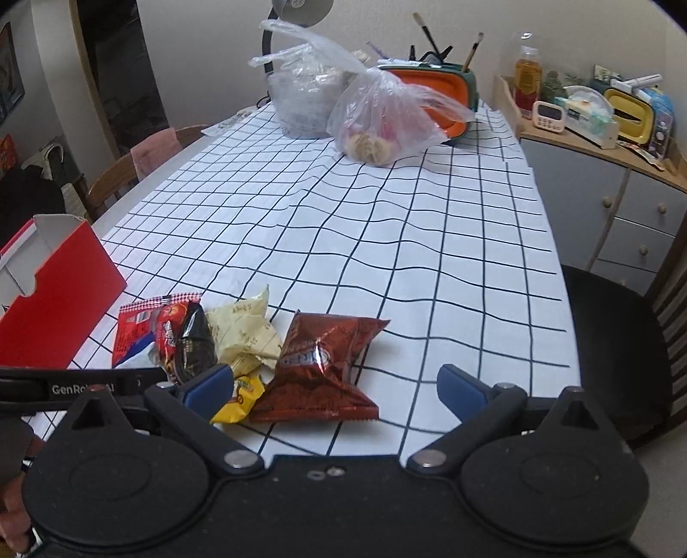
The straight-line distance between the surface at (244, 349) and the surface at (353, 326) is 84 mm.
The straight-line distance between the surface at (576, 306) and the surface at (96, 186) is 1272 mm.
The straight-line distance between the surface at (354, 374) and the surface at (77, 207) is 2097 mm.
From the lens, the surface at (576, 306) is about 606 mm away.
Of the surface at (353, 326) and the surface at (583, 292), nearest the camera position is the surface at (353, 326).
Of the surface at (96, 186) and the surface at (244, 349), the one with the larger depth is the surface at (96, 186).
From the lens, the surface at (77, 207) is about 1434 mm away.
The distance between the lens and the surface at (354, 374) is 242 mm.
